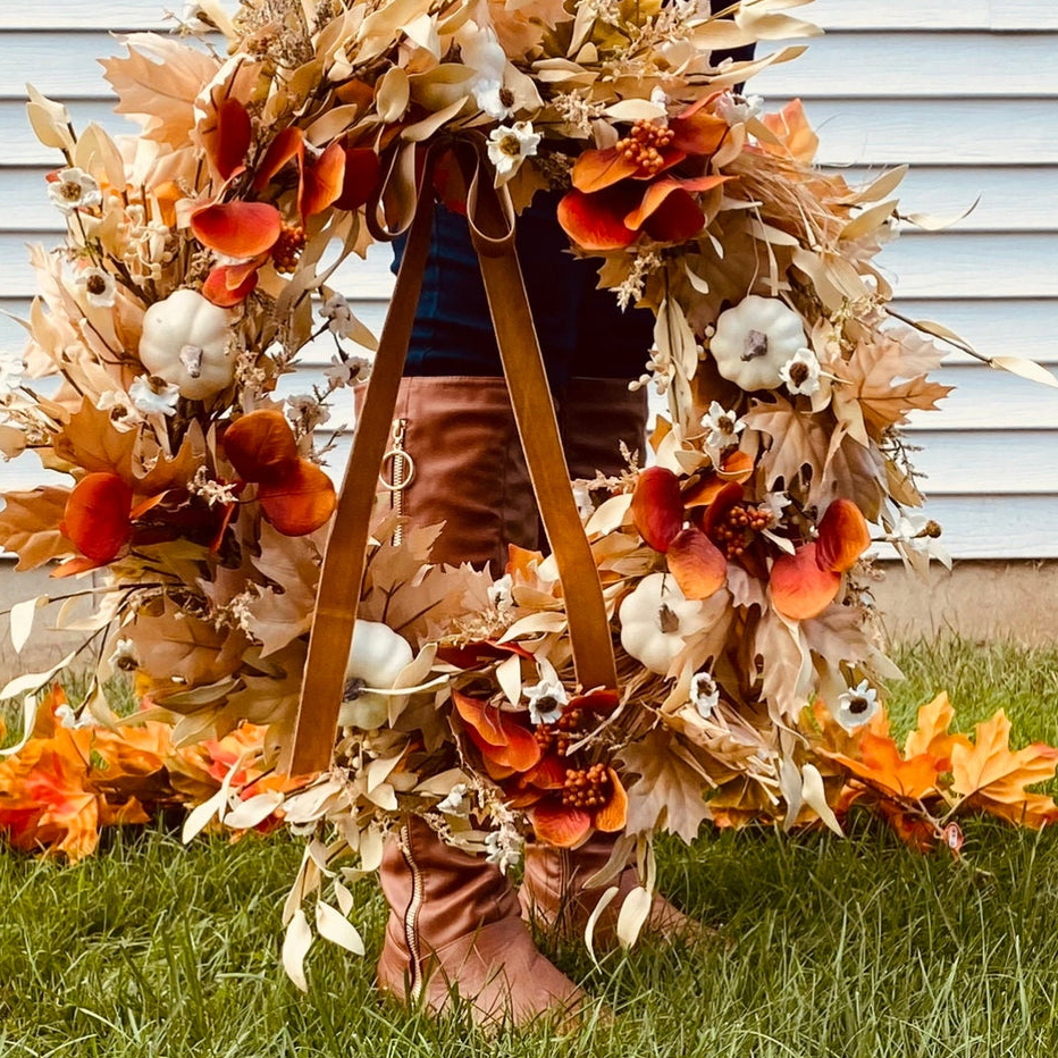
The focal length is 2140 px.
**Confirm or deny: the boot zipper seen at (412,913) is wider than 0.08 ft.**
No.

